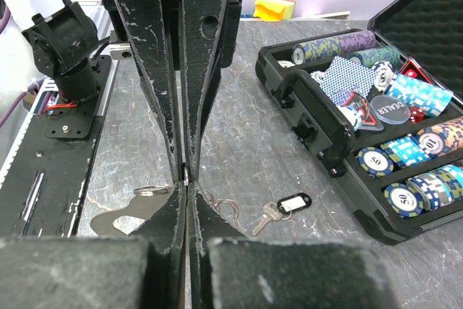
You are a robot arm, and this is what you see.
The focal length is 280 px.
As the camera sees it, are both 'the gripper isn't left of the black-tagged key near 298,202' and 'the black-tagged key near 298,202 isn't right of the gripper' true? No
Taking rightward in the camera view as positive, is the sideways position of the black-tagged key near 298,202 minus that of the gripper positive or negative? Positive
